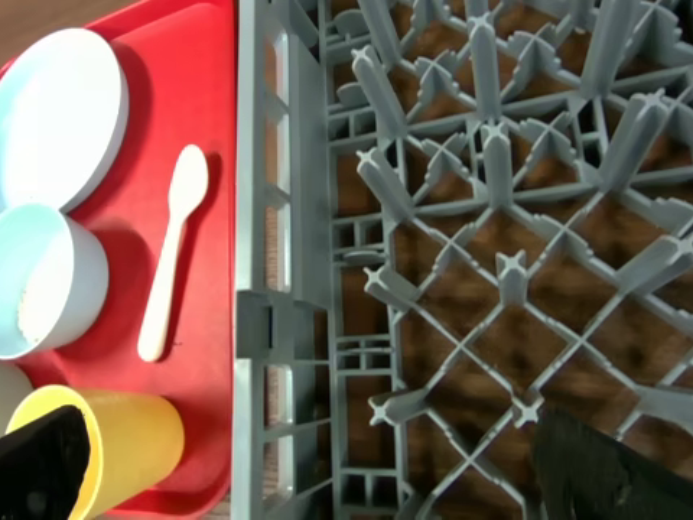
[INFO] the spot at (585, 447)/the spot at (396, 480) closer to camera: The spot at (585, 447).
[INFO] the spot at (497, 162) observed depth: 8.0 inches.
[INFO] Euclidean distance the spot at (386, 256) to the spot at (585, 447): 7.6 inches.
